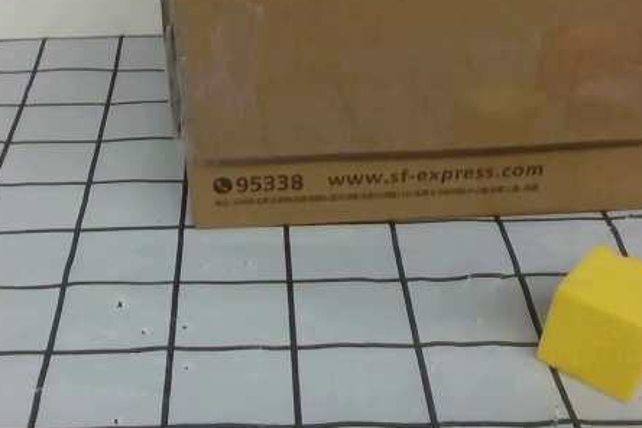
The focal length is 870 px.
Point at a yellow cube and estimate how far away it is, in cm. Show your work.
Position in the image: (613, 326)
Endpoints: (579, 381), (640, 259)
Size in the image = √((640 - 579)² + (381 - 259)²) = 136 px
Real size ≈ 5.0 cm
Distance from the camera = focal length × real size / size in the image = 870 × 5.0 / 136 = 32.0 cm
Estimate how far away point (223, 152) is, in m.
0.382
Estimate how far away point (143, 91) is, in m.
0.523
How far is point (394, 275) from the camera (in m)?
0.386
